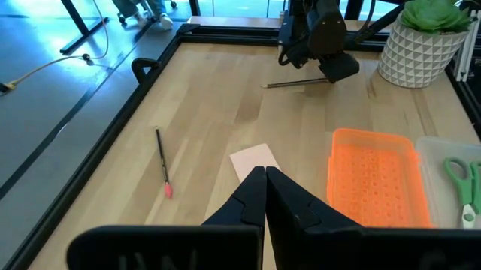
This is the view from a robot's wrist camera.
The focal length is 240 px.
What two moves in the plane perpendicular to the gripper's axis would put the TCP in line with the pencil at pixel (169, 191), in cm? left 14.0cm and down 18.0cm
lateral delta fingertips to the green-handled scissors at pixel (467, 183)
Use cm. right 34.9cm
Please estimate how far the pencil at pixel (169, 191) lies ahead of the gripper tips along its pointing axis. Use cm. 27.2cm
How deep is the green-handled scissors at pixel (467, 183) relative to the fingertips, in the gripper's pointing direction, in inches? 9.5in
